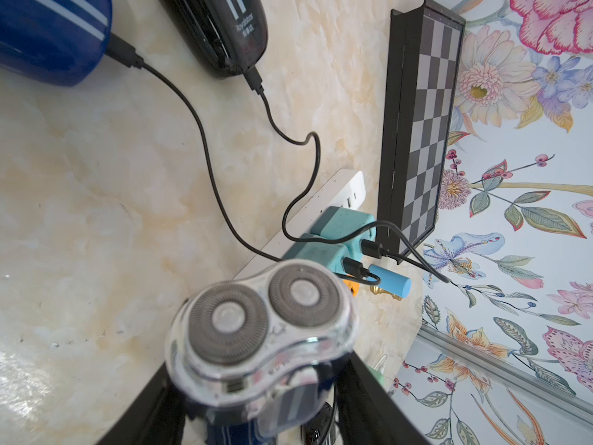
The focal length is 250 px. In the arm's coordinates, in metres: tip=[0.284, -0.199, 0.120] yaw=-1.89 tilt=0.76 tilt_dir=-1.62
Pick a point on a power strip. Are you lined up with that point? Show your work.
Power strip: pixel (342, 192)
Where the gripper would land if it went straight down: (158, 260)
Error right in the image ≈ 0.184 m
Error up in the image ≈ 0.024 m
Image right, in the arm's axes = (cos(yaw), sin(yaw)) = (cos(-1.89), sin(-1.89)) = (-0.314, -0.949)
Image up, in the arm's axes = (-sin(yaw), cos(yaw)) = (0.949, -0.314)
Move = error right × image right + error up × image up = 0.184 × (-0.314, -0.949) + 0.024 × (0.949, -0.314) = (-0.035, -0.182) m
Goal = tip + move = (0.284, -0.199) + (-0.035, -0.182) = (0.249, -0.381) m
Distance to move = √((-0.035)² + (-0.182)²) = 0.185 m
Lined up (within 0.02 m)? 0.185 ≥ 0.02, so no
